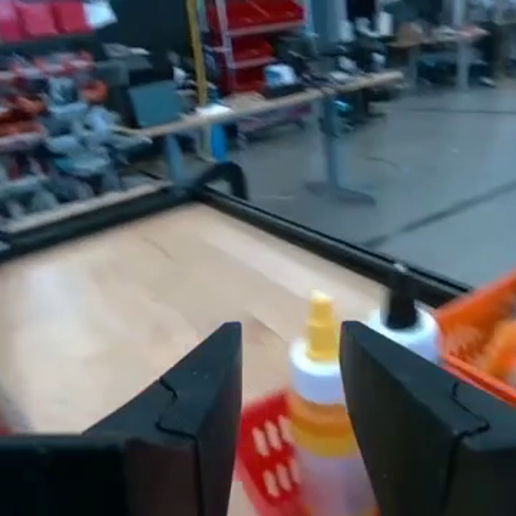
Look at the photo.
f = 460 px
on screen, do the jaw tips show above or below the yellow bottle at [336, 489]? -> In the camera image, the jaw tips are above the yellow bottle at [336, 489].
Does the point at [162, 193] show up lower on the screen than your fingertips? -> No.
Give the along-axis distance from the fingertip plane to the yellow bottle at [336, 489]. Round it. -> The approach-axis offset between the TCP and the yellow bottle at [336, 489] is 5 centimetres.
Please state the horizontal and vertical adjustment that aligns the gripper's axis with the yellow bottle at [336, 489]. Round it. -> In the gripper frame, pointing the fingers straight at the yellow bottle at [336, 489] calls for a shift of 3 centimetres right and 10 centimetres down.
